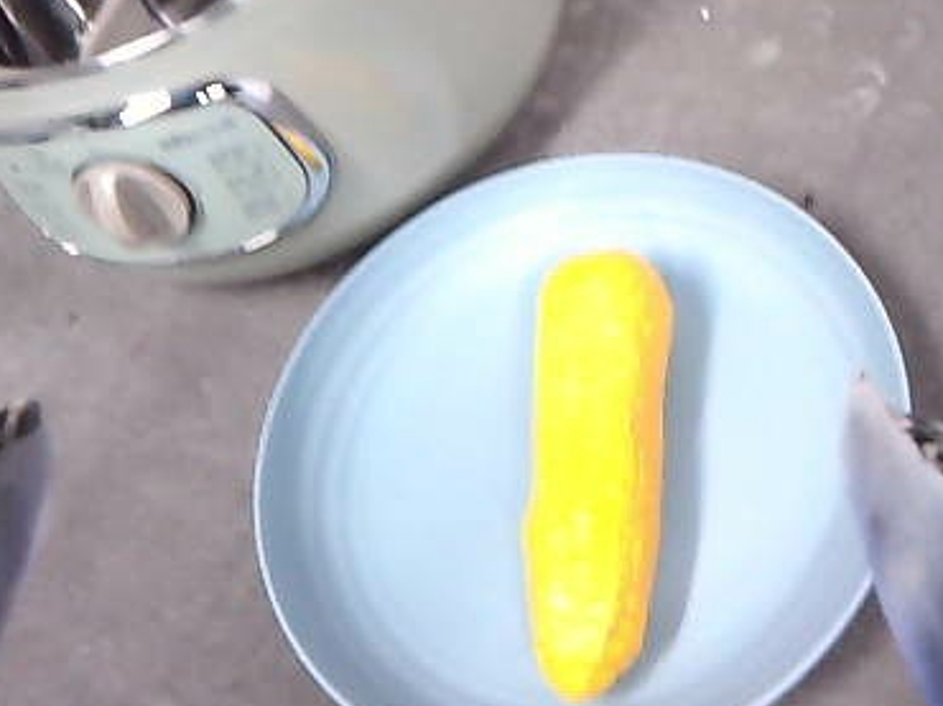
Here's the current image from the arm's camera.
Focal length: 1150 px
What forward distance along the approach axis separates the fingertips from the plate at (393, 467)? -> Around 21 centimeters.
lateral delta fingertips to the corn -> 4 centimeters to the right.
Could you work out how far sideways the hand has to go to line up with the plate? -> 2 centimeters to the left.
Looking down the gripper's axis, how far ahead of the tips is the corn? -> Around 14 centimeters.
